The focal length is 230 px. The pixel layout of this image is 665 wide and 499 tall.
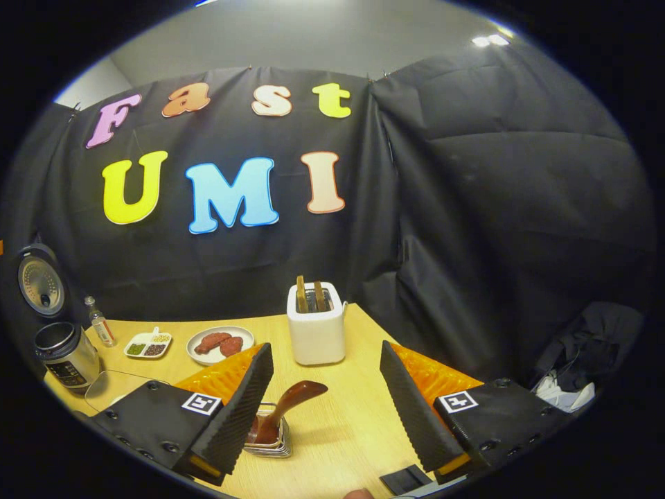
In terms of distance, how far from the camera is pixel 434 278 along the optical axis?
0.837 m

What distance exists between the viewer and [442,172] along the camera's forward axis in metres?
0.775

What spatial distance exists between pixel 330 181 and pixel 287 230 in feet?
1.062

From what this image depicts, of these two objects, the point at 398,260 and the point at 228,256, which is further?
the point at 398,260

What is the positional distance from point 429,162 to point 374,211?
37.0 centimetres

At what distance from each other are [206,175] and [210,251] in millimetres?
351

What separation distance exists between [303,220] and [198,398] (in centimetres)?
90.3

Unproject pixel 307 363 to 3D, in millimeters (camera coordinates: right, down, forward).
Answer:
(-57, 299, 450)

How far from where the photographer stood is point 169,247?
704 millimetres

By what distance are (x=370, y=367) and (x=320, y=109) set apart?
125.3cm

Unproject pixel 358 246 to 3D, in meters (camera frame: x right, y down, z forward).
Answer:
(0.122, -0.017, 1.039)

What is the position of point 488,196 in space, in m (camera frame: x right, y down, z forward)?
(0.546, -0.212, 0.613)

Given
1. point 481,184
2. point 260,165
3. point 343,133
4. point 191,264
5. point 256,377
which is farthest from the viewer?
point 343,133

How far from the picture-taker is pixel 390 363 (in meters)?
0.115

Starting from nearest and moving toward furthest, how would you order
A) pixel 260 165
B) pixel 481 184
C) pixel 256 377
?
pixel 256 377, pixel 481 184, pixel 260 165

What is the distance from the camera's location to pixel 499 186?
22.25 inches

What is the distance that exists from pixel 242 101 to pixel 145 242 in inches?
33.13

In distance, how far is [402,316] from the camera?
3.092 feet

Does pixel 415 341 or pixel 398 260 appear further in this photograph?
pixel 398 260

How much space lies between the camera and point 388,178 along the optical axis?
0.994m

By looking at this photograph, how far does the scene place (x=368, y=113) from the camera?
1022 mm

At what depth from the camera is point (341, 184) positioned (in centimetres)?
99.5

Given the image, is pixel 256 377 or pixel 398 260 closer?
pixel 256 377
